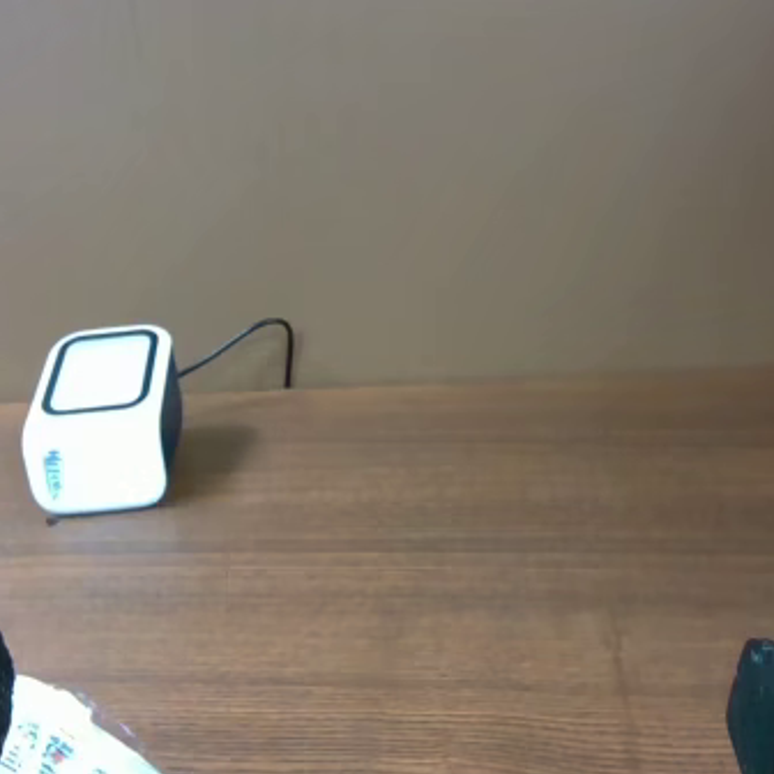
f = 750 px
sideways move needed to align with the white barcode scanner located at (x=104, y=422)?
17.1 centimetres to the left
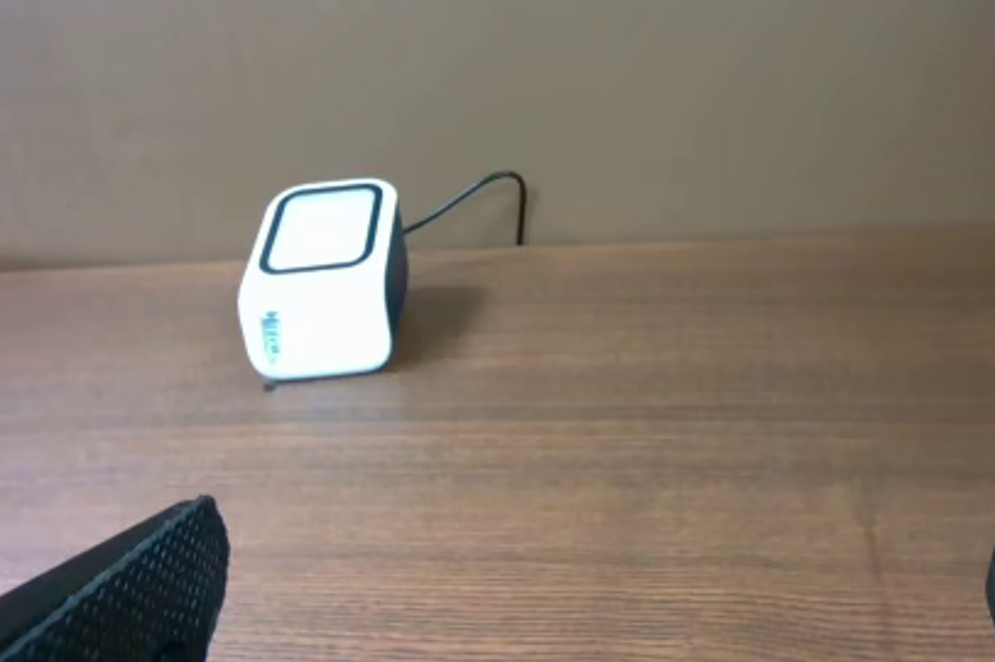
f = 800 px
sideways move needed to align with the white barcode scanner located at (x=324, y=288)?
17.1 centimetres to the left
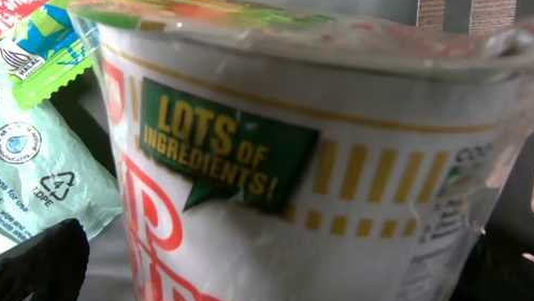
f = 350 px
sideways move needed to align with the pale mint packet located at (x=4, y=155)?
7.6 centimetres to the left
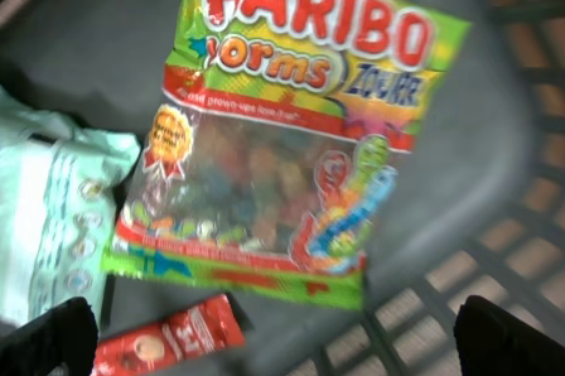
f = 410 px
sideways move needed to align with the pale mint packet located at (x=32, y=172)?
10.3 centimetres to the left
